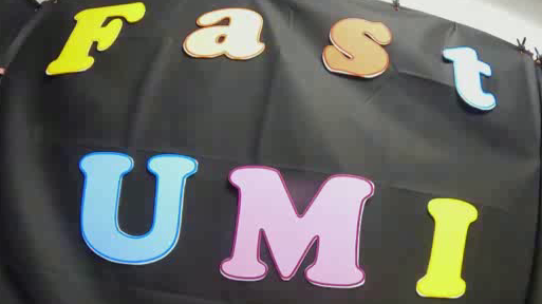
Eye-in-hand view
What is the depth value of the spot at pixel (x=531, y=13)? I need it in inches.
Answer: 46.7
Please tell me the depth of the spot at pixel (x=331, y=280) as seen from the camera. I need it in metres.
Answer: 0.759
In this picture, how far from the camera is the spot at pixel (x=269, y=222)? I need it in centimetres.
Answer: 80.2
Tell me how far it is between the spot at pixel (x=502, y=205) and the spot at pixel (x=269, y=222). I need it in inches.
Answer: 26.7
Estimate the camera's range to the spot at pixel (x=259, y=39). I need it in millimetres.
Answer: 975
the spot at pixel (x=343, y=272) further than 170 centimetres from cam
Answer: nope
